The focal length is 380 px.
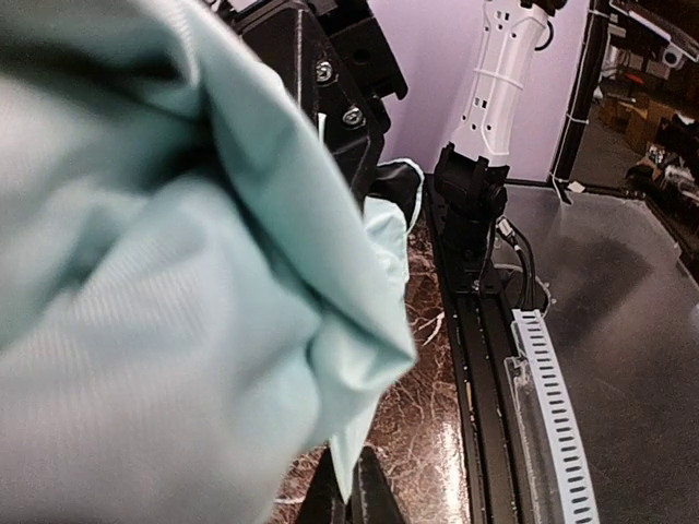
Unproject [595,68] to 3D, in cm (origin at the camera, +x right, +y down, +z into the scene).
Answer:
(43.9, -33.5, 47.9)

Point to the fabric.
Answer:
[165,273]

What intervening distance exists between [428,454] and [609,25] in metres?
0.693

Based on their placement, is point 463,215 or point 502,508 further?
point 463,215

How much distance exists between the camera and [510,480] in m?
0.279

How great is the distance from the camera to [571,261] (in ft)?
1.620

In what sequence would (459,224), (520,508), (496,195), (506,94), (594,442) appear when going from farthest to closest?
(459,224)
(496,195)
(506,94)
(594,442)
(520,508)

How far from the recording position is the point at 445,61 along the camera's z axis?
542mm

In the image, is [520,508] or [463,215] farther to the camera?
[463,215]

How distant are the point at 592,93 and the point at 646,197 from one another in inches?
13.22

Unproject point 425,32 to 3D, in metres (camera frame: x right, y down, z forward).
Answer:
(0.136, -0.370, 0.512)

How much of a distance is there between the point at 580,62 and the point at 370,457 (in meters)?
0.703

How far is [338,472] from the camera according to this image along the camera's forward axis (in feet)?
0.243

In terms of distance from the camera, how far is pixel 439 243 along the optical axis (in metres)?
0.517

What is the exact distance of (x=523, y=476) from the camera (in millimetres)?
275

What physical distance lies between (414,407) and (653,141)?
12.799 feet

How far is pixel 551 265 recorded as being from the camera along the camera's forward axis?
19.18 inches

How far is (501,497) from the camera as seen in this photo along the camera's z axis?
264 mm
